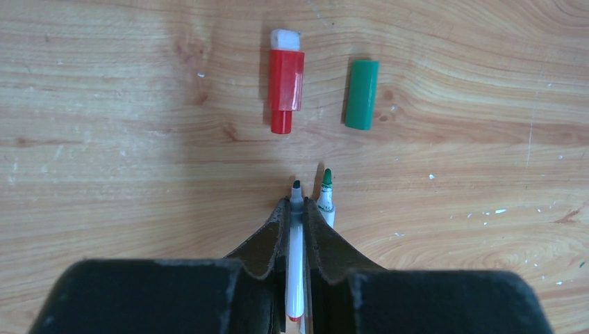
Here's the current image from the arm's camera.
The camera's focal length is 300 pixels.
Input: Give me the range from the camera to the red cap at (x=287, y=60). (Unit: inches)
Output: approx. 4.6 inches
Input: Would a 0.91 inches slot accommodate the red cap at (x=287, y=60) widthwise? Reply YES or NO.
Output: YES
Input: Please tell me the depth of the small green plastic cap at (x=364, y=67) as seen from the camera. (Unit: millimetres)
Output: approx. 131 millimetres
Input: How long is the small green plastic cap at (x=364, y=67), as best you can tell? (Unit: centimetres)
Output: approx. 3.0 centimetres
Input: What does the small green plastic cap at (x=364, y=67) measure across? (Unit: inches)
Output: approx. 0.5 inches
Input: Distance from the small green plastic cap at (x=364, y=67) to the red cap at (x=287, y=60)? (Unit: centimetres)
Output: approx. 3.7 centimetres
